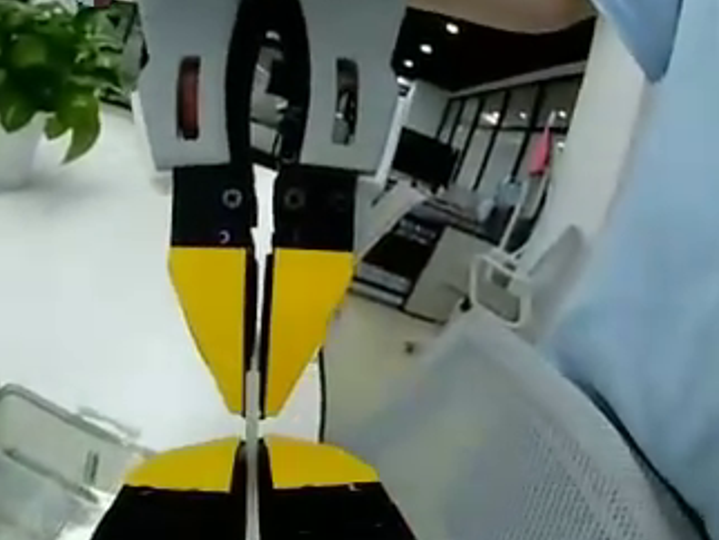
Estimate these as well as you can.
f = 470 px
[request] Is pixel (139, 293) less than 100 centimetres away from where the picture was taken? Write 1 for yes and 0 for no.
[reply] 1
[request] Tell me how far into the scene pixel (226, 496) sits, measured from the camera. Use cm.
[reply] 8.1 centimetres.
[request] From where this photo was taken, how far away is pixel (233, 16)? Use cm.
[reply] 11.8 centimetres.
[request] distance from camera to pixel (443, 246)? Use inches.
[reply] 114.4 inches.
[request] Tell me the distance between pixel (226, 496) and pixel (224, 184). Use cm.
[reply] 7.6 centimetres.
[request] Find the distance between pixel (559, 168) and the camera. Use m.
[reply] 2.678 metres.
